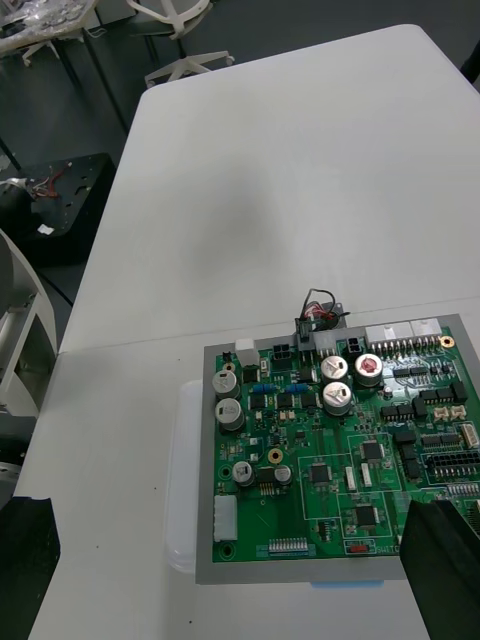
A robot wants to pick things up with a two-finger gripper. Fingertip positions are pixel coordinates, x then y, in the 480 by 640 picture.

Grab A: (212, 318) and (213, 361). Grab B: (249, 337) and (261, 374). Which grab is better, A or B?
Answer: B

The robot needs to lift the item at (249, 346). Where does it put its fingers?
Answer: [[230, 379], [265, 336]]

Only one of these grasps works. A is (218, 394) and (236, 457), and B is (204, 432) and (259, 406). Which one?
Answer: B

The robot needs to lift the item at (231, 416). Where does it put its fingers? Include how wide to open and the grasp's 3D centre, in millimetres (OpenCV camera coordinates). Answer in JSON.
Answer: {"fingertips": [[211, 426], [252, 410]], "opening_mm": 30, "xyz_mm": [-2, 67, 271]}

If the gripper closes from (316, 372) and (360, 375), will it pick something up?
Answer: No

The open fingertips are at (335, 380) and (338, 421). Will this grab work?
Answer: No

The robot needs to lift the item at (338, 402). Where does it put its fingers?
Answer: [[307, 404], [366, 401]]

